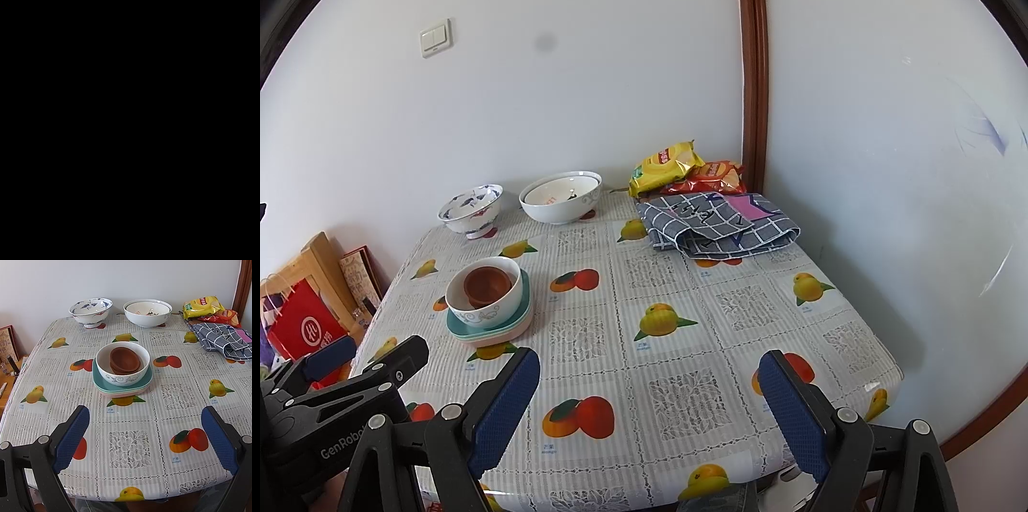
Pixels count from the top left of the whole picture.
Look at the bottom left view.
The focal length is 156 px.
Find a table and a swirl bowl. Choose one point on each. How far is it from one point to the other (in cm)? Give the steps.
Table: at (153, 427), depth ~ 30.6 cm
Swirl bowl: at (114, 377), depth ~ 30.9 cm
Offset in the image plane ~ 13.1 cm
Depth offset = 30.9 - 30.6 = 0.3 cm
Straight-line distance = sqrt(offset in the image plane**2 + depth offset**2) = sqrt(13.1**2 + 0.3**2) = 13.1 cm
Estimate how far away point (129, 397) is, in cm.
36.3
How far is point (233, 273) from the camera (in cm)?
63.3
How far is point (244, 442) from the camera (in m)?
0.069
